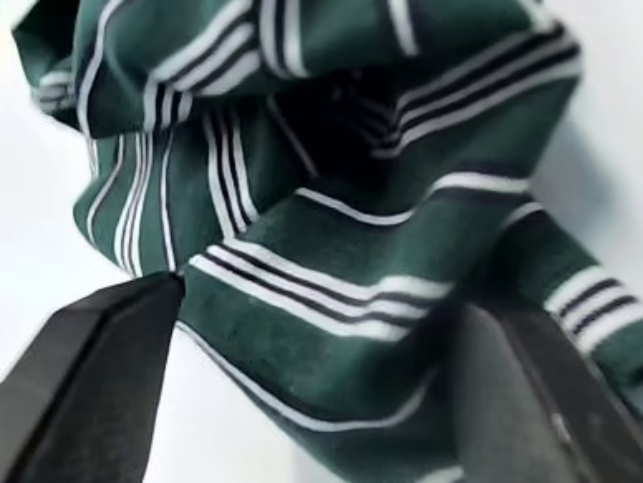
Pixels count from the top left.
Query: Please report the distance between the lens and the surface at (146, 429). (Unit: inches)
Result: Roughly 3.3 in.
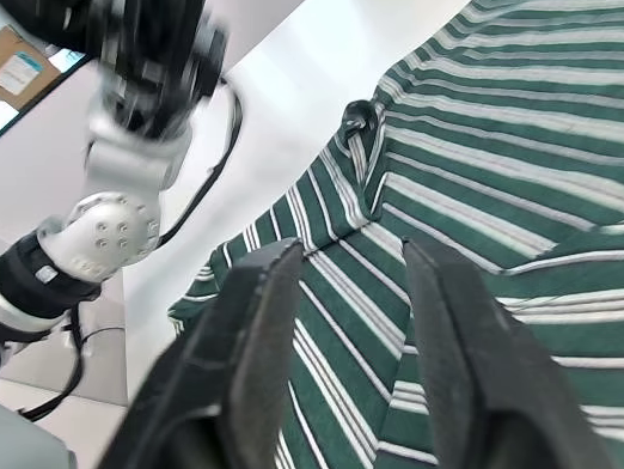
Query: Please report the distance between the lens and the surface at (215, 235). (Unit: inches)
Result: Roughly 14.9 in.
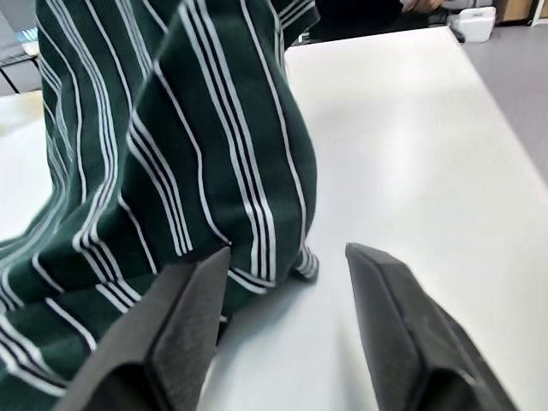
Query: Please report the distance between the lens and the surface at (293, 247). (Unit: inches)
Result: Roughly 4.6 in.
